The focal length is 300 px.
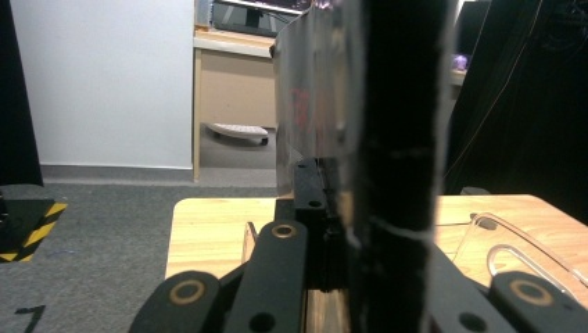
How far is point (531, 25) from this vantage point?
1.25 m

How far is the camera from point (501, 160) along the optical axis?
1600 millimetres

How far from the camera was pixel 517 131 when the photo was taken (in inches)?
59.14

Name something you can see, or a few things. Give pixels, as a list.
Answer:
- magazine [315, 97]

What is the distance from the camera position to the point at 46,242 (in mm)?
1137

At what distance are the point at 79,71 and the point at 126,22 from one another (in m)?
0.30

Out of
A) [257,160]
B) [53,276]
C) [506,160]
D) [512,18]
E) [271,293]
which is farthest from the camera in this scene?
[257,160]

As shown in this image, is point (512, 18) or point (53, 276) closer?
point (53, 276)

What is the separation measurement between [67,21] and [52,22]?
0.06 m

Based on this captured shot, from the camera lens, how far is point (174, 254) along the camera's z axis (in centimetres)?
37.0

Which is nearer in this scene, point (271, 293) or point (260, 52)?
point (271, 293)

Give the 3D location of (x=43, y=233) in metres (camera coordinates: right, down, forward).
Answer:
(-0.984, 0.263, 1.171)

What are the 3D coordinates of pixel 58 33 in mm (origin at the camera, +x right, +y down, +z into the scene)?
(-954, -537, 1209)

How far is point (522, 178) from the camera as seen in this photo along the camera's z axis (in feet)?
5.12

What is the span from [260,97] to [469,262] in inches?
49.61

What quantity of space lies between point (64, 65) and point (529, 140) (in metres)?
2.20

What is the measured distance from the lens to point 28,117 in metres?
1.05

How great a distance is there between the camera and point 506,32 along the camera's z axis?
52.35 inches
